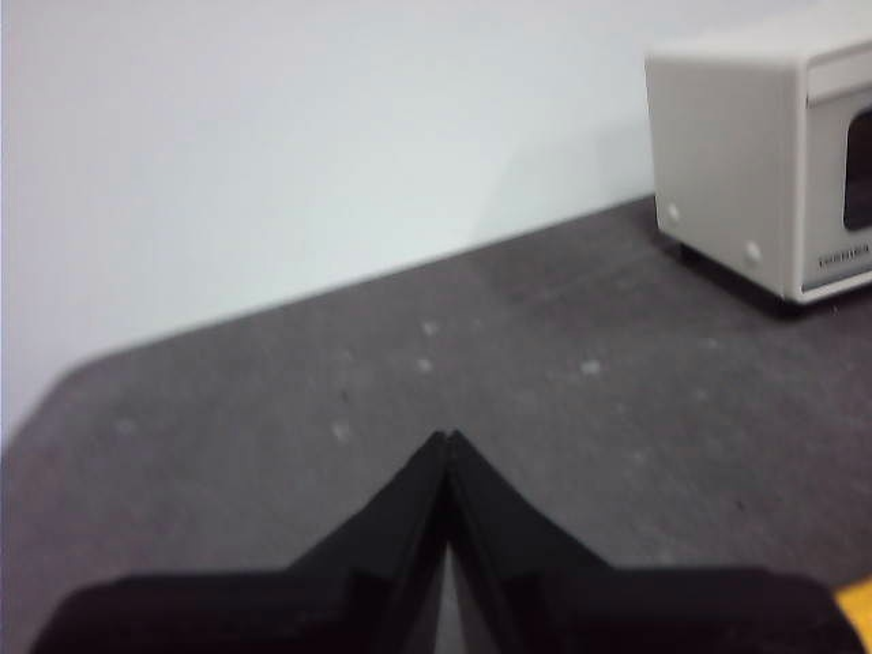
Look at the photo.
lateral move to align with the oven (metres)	right: 0.218
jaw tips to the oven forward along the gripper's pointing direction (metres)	0.372
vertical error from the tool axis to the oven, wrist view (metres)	up: 0.033
